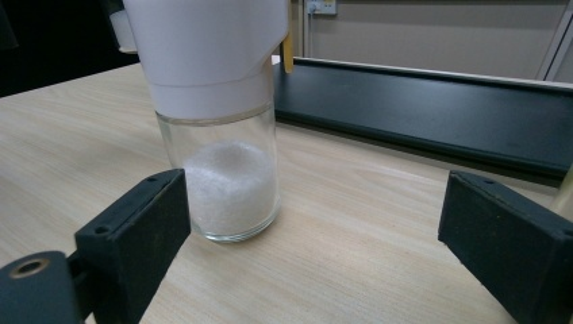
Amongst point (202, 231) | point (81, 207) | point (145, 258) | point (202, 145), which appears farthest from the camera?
point (81, 207)

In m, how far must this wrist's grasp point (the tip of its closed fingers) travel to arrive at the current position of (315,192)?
0.10

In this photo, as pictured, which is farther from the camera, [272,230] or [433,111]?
[433,111]

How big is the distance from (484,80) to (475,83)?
0.01 meters

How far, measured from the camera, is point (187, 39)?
0.361 feet

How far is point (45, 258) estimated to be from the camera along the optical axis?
5.7 centimetres

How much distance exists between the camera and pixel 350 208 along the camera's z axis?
196 mm

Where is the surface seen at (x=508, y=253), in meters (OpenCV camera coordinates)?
(0.053, 0.022, 0.069)

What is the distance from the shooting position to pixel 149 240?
73 millimetres

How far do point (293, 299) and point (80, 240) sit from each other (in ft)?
0.35

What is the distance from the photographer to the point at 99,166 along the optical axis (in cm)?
25.4

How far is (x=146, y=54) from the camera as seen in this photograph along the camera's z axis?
0.12 meters

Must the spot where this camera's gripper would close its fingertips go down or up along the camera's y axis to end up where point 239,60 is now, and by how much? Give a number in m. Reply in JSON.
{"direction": "up", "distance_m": 0.048}

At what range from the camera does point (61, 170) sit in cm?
25.0

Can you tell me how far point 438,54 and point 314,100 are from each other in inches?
55.98

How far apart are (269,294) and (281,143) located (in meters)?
0.16

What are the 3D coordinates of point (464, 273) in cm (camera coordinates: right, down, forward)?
(9.2, 5.8, 15.1)

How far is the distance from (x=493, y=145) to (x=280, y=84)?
25.5 cm

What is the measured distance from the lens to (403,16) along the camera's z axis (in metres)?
1.47

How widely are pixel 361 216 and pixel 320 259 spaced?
44 millimetres

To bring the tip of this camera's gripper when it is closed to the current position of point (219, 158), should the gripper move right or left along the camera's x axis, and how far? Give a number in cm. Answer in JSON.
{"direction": "left", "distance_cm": 4.1}

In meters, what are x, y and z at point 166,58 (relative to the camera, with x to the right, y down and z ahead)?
(-0.046, -0.040, 0.114)

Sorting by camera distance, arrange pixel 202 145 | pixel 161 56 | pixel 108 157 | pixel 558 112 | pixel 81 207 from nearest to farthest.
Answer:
pixel 161 56 → pixel 202 145 → pixel 81 207 → pixel 108 157 → pixel 558 112

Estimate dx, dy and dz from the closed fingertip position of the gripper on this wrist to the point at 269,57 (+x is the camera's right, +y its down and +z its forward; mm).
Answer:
(-16, -53, 19)

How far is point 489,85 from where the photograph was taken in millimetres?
359

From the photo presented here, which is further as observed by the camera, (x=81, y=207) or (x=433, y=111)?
(x=433, y=111)

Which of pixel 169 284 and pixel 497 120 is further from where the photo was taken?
pixel 497 120
